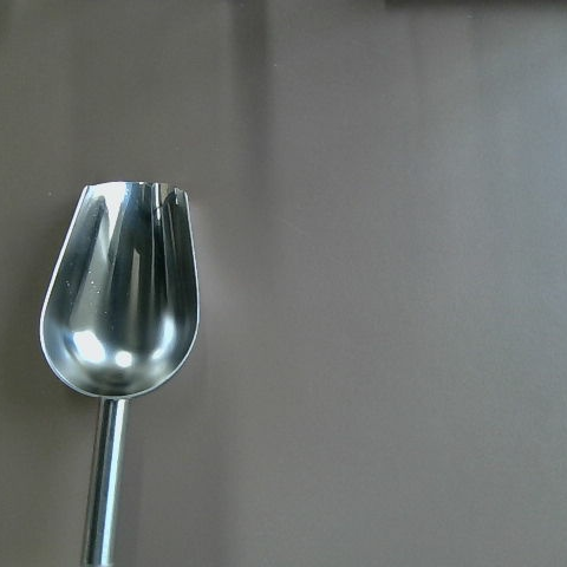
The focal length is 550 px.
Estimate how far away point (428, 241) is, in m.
0.360
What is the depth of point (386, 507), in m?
0.346
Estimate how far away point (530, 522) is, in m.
0.339
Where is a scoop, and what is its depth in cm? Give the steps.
Pixel: (118, 321)
Endpoints: (41, 346), (159, 385)
Span in the image = sqrt((159 - 41)^2 + (385 - 346)^2) = 124 px
True span ≈ 7.4 cm
Distance = focal length * true span / span in the image = 550 * 7.4 / 124 = 32.8 cm
